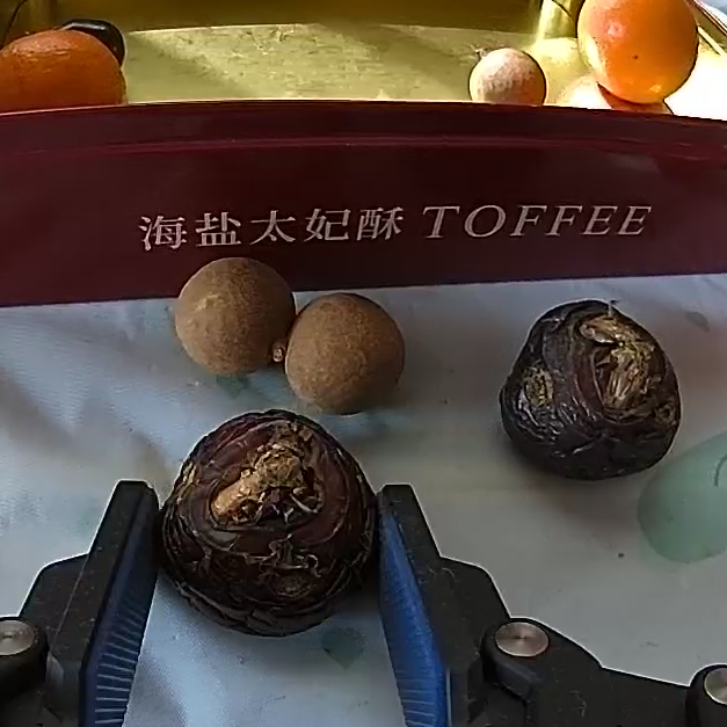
Edge to edge, the dark wrinkled fruit near (267, 517) spans 35 mm.
Width-wise, the small pale round fruit near (234, 313) comes in at 24 mm.
Depth comparison of the dark wrinkled fruit near (267, 517) and the orange near (634, 21): the farther is the orange.
